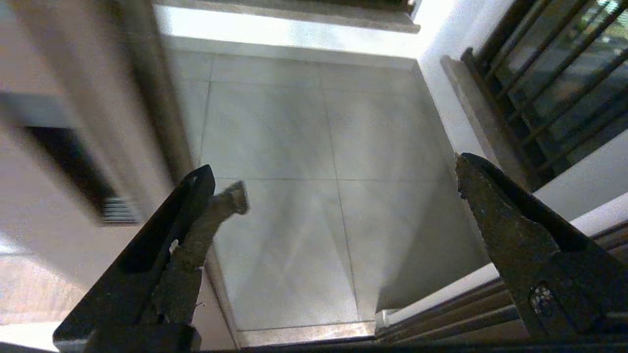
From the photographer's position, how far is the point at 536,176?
1.19 metres

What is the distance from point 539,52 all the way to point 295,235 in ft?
3.98

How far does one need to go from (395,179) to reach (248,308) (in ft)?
2.64

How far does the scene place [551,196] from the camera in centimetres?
107.0

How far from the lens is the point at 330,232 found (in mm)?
1229

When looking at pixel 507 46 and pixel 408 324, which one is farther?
pixel 507 46

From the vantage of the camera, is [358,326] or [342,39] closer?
[358,326]

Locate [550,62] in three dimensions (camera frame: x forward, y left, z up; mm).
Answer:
(1215, -928, 451)

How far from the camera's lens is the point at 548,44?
1.21 meters

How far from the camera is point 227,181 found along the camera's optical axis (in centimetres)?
126.0

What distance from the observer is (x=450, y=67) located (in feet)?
4.97

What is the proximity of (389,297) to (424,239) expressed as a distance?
290mm

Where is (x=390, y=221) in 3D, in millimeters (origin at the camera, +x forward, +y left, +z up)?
(1290, -312, -183)

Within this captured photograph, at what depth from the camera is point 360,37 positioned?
174.3cm

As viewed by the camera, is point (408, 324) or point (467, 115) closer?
point (408, 324)

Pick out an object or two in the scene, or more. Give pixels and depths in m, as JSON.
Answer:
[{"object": "dark railing", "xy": [550, 68], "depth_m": 1.215}, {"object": "tiled balcony floor", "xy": [295, 146], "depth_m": 1.404}]

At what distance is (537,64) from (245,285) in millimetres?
1426

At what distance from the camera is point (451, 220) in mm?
1335
